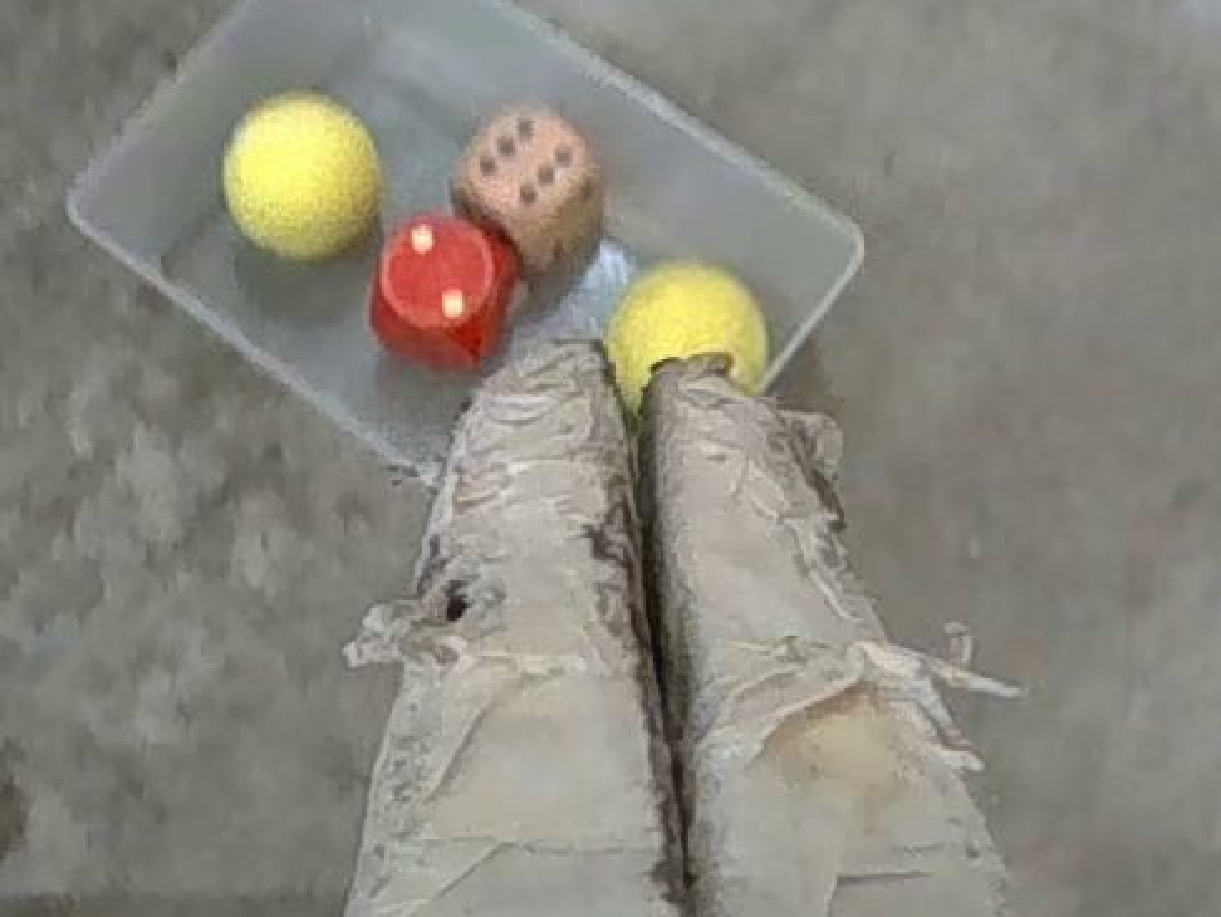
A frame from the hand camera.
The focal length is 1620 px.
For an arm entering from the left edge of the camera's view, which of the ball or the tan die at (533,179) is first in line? the ball
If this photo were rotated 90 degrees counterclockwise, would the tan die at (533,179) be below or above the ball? above
